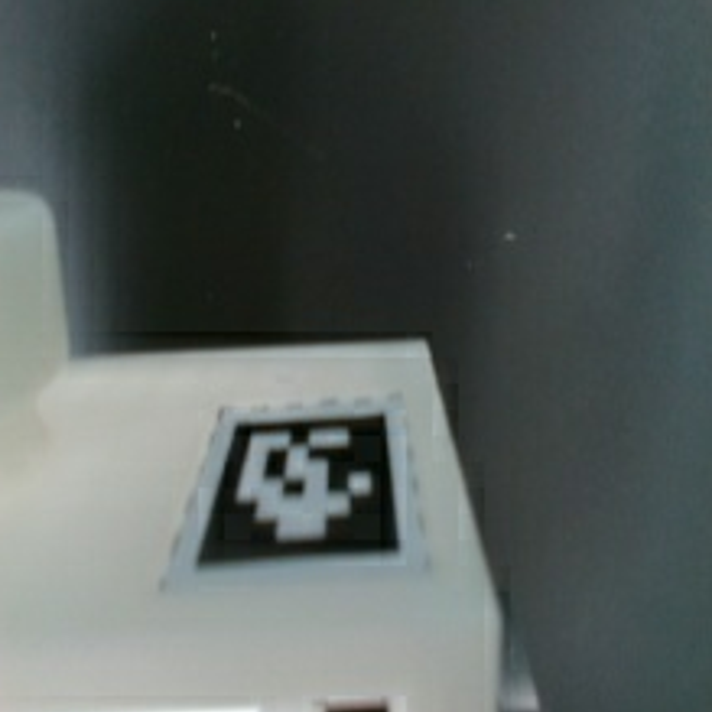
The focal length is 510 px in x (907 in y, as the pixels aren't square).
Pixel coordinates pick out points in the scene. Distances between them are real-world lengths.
As the crow flies, pixel (378,268) to pixel (632,336) is 65 millimetres.
Measured from the camera, pixel (697,369) is 131 millimetres away.
Pixel (352,134) sits 117 millimetres from the camera.
The distance from pixel (352,134) to pixel (629,495) is 90 millimetres.
